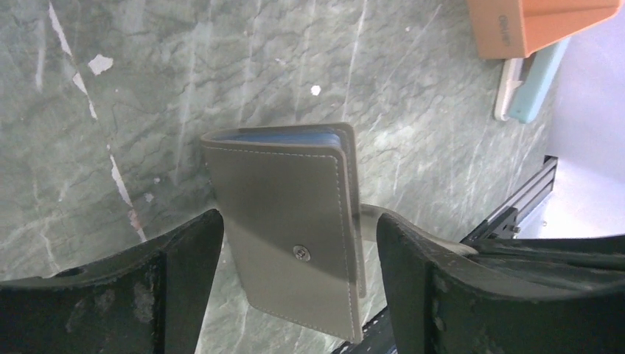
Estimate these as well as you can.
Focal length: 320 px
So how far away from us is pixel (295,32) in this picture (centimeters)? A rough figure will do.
18 cm
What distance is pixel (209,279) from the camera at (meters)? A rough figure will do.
0.13 m
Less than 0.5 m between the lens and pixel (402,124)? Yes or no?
yes
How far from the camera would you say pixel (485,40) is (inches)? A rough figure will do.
12 in
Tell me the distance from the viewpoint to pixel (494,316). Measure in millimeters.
54 mm
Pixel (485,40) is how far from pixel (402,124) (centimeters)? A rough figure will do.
13 cm
